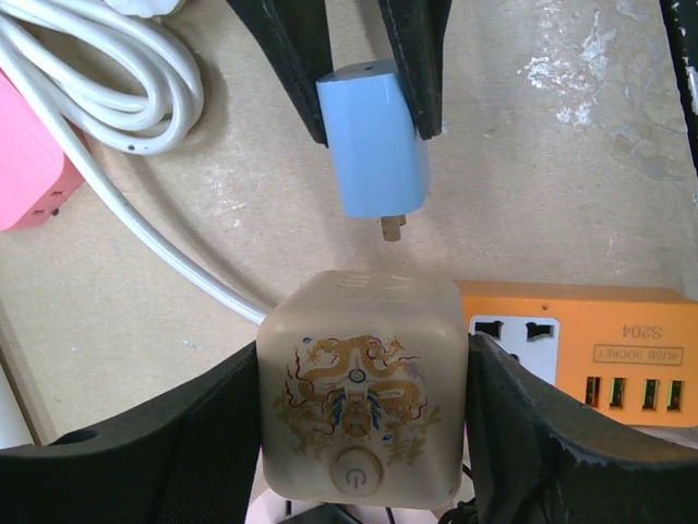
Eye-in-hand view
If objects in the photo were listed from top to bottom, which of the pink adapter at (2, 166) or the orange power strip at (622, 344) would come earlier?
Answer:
the pink adapter
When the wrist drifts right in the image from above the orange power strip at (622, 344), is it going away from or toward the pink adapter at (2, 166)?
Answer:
away from
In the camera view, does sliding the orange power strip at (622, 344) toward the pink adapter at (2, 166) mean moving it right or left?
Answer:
left
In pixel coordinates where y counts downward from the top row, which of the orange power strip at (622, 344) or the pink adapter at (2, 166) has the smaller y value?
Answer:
the pink adapter
